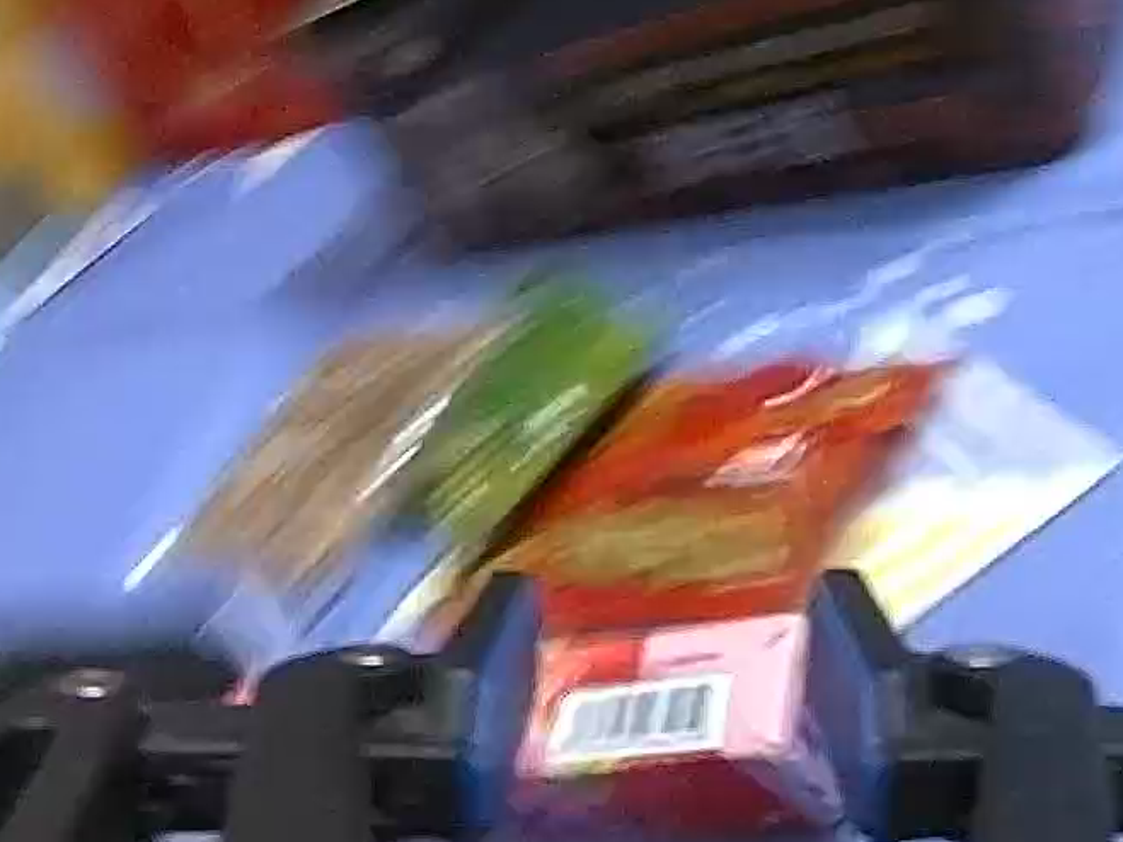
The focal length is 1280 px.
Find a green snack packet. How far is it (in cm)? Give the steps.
Position in the image: (570, 355)
Edge pixels: (423, 508), (610, 300)
Apparent size = √((610 − 423)² + (508 − 300)²) = 280 px
Physical size ≈ 6.0 cm
Depth = focal length × physical size / apparent size = 1280 × 6.0 / 280 = 27.4 cm
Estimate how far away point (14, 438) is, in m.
0.44
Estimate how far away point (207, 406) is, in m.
0.36
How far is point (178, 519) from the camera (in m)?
0.32
